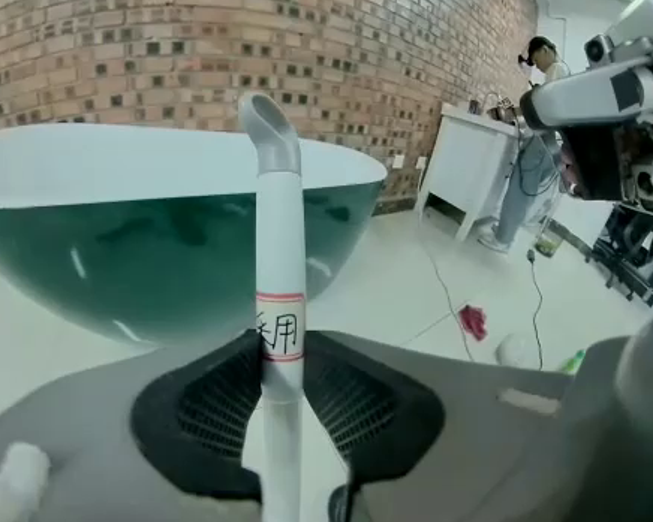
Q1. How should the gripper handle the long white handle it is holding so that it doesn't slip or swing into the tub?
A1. Keep a firm, steady grip around the shaft and move it slowly near the tub.

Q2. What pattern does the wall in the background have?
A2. Brick-like tiles with scattered darker squares

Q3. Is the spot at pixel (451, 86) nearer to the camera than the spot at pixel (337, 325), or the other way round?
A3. the spot at pixel (337, 325)

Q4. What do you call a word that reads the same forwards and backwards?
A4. A palindrome

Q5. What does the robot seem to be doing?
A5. It seems to be holding up a long white-handled tool near a bathtub, perhaps to clean it.

